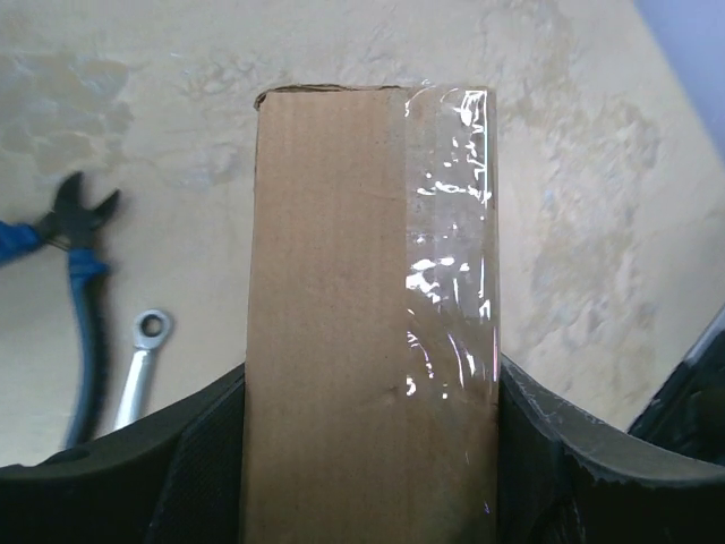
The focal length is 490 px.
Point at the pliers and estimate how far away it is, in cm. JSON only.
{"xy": [68, 221], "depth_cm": 25.6}
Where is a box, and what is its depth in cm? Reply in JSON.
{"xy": [372, 419], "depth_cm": 11.0}
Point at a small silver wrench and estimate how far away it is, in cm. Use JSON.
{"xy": [152, 323], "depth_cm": 28.1}
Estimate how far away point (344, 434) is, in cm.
11.0
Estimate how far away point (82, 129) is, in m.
0.281
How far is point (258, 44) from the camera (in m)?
0.333
